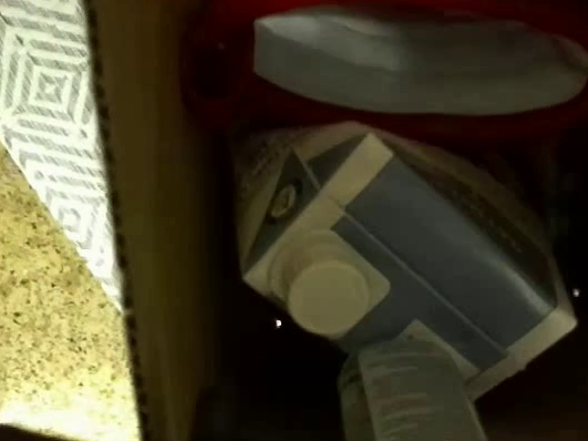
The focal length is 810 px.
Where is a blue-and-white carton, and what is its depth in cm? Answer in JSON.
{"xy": [412, 245], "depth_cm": 24.0}
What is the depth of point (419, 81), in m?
0.297
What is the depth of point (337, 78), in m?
0.292
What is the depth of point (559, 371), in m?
0.313
